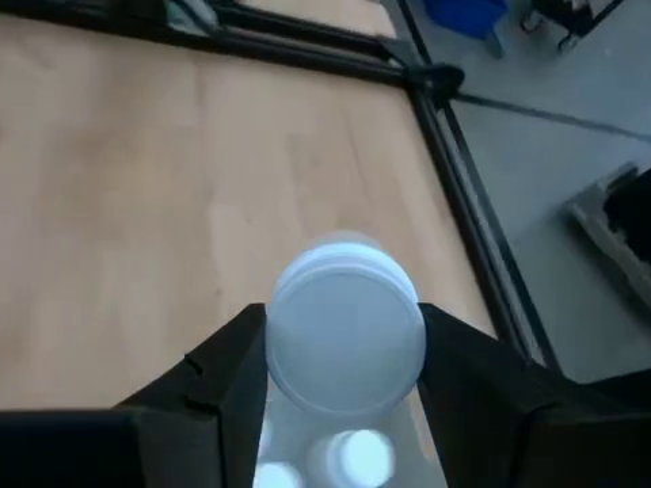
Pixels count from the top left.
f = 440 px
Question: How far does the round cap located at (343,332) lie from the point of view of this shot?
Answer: 0.093 m.

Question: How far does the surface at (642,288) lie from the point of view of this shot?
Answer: 2.077 m.

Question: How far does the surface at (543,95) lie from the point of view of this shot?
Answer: 2.544 m.

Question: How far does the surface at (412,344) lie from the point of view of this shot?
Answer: 0.095 m.

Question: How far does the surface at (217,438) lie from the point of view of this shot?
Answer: 0.059 m.

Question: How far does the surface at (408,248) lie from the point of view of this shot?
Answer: 0.480 m.

